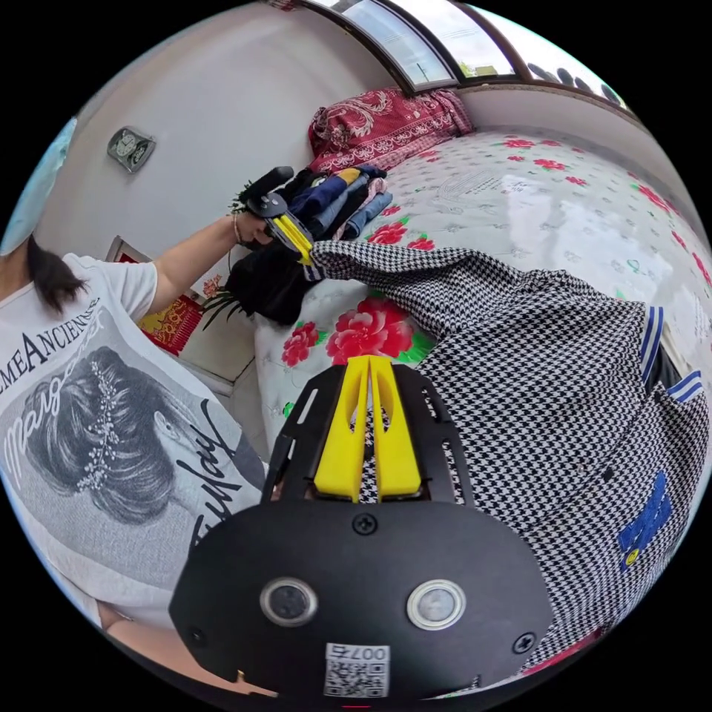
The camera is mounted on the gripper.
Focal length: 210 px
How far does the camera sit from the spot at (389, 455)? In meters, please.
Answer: I'd say 0.068 m.
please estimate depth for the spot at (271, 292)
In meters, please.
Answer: Somewhere near 0.587 m.
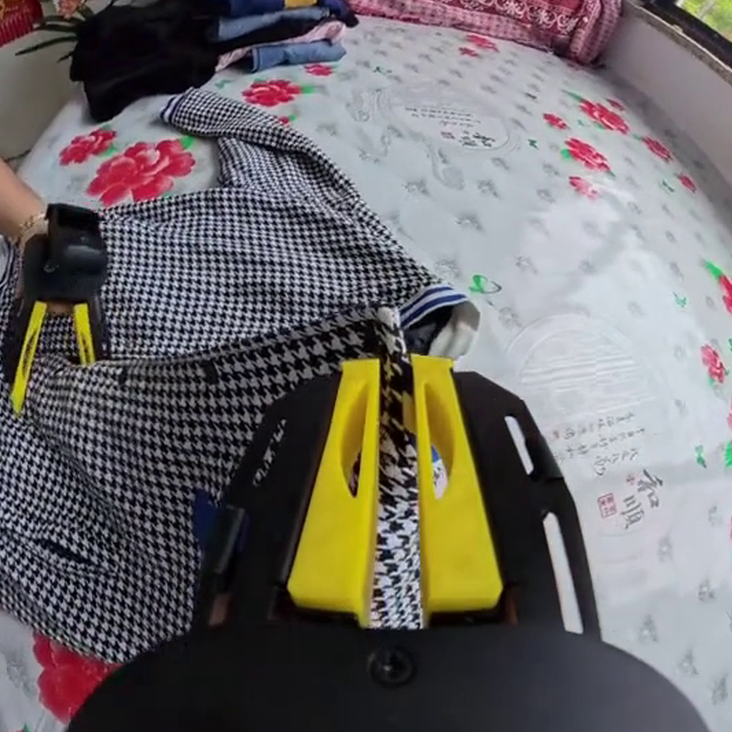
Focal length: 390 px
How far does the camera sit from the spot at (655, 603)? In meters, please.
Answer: I'd say 0.348 m.
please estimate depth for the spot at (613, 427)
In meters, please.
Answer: Somewhere near 0.448 m.
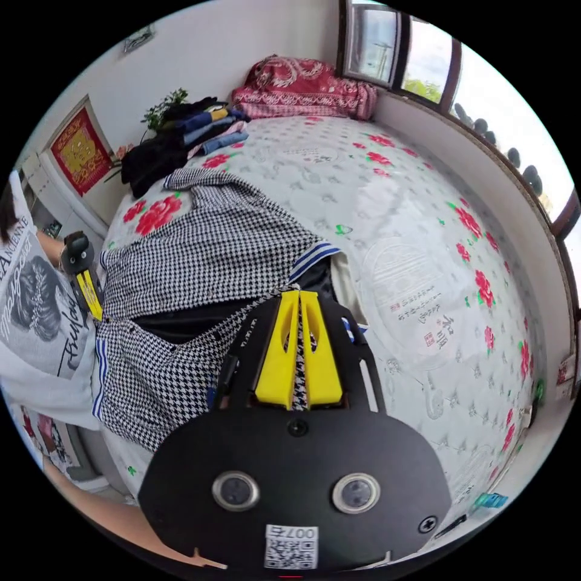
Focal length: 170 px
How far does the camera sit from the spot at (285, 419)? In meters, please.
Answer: I'd say 0.048 m.
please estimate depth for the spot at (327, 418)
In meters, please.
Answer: Somewhere near 0.048 m.
